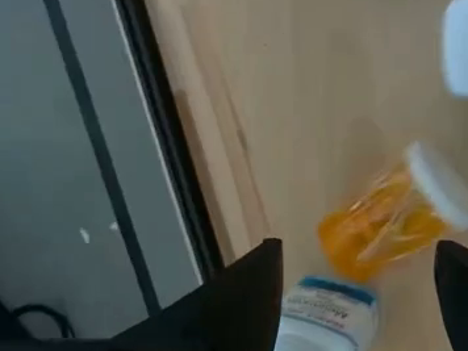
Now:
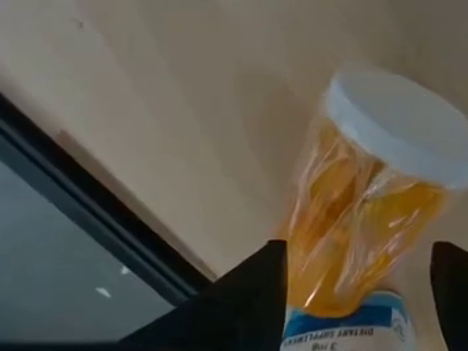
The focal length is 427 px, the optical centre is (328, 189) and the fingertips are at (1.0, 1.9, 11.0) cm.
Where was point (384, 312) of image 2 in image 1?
[368, 298]
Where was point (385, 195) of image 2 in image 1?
[416, 216]
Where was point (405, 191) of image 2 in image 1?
[428, 215]
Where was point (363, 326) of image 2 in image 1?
[354, 299]
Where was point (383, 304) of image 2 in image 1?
[368, 293]
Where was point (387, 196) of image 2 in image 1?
[416, 217]
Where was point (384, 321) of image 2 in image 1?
[368, 302]
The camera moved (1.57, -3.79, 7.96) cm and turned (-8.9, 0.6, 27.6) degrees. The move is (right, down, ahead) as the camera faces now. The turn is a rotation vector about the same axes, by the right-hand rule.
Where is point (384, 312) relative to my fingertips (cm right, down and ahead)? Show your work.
Same point in image 1: (368, 298)
Lens distortion: small
Without the rotation = (368, 298) rotated by (8.9, -0.6, -27.6) degrees = (392, 203)
Disparity in y = 203 − 312 = -109 px
Pixels from centre = 203 − 189 = 14 px
Depth = (focal length × move down − pixels from centre × move ahead) / disparity = (427 × (-3.79) − 14 × 7.96) / (-109) = (-1618.33 − 111.44) / (-109) = -1729.77 / (-109) = 15.9 cm
Right of the camera = (x − centre x) × depth / focal length = (384 − 328) × 15.9 / 427 = 2.1 cm
Down from the camera = (y − centre y) × depth / focal length = (312 − 189) × 15.9 / 427 = 4.6 cm
From the fingertips = (right, down, depth) − fingertips = (2.1, 4.6, 15.9) − (1.0, 1.9, 11.0) = (1.1, 2.7, 4.9) cm
Between the fingers? no
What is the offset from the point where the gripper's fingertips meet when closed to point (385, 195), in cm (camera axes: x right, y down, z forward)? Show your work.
Same point in image 1: (416, 216)
Lens distortion: small
Without the rotation = (416, 216) rotated by (8.9, -0.6, -27.6) degrees = (399, 109)
Disparity in y = 109 − 195 = -86 px
Pixels from centre = 109 − 189 = -80 px
Depth = (focal length × move down − pixels from centre × move ahead) / disparity = (427 × (-3.79) − (-80) × 7.96) / (-86) = (-1618.33 − (-636.8)) / (-86) = -981.53 / (-86) = 11.4 cm
Right of the camera = (x − centre x) × depth / focal length = (385 − 328) × 11.4 / 427 = 1.5 cm
Down from the camera = (y − centre y) × depth / focal length = (195 − 189) × 11.4 / 427 = 0.2 cm
From the fingertips = (right, down, depth) − fingertips = (1.5, 0.2, 11.4) − (1.0, 1.9, 11.0) = (0.5, -1.7, 0.4) cm
Between the fingers? maybe
